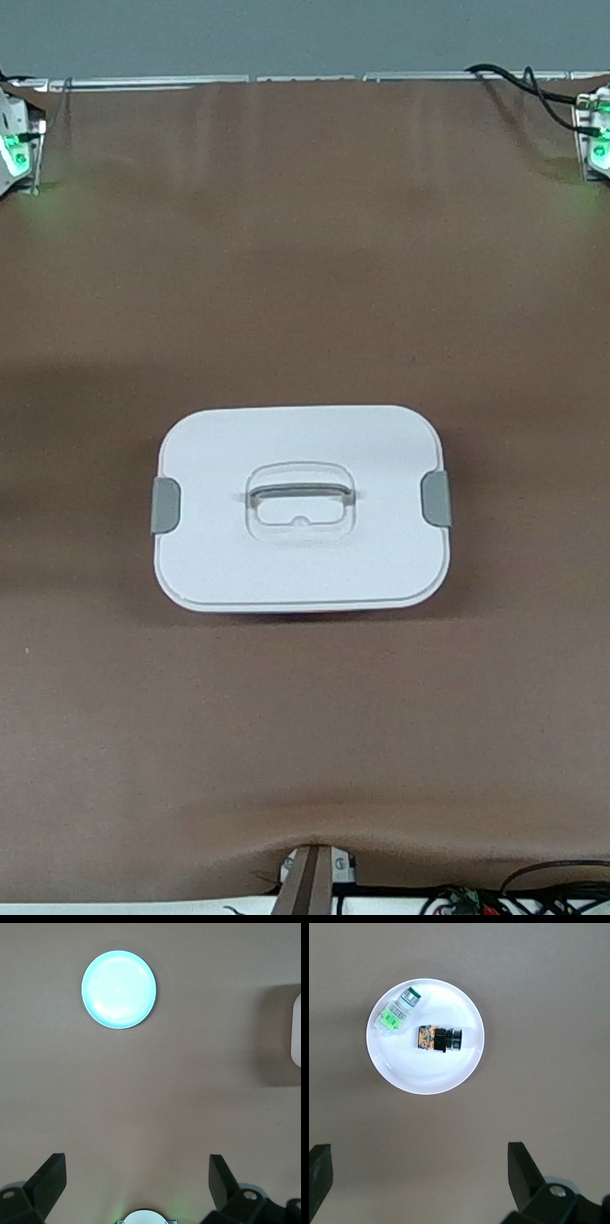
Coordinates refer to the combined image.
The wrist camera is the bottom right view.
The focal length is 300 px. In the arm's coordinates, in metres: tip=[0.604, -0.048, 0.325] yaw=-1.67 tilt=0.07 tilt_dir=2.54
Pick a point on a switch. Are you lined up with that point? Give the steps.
Switch: at (439, 1038)
Going straight down, the gripper lands at: (436, 1044)
Gap right in the picture: about 0.004 m
Gap up in the picture: about 0.009 m
Picture right, in the arm's axes = (cos(yaw), sin(yaw)) = (cos(-1.67), sin(-1.67)) = (-0.099, -0.995)
Picture up, in the arm's axes = (-sin(yaw), cos(yaw)) = (0.995, -0.099)
Move = gap right * picture right + gap up * picture up = 0.004 * (-0.099, -0.995) + 0.009 * (0.995, -0.099) = (0.009, -0.005) m
Target = tip + move = (0.604, -0.048) + (0.009, -0.005) = (0.613, -0.053) m
Length of the move = sqrt(0.009^2 + (-0.005)^2) = 0.010 m
Lined up (within 0.02 m)? 0.010 < 0.02, so yes
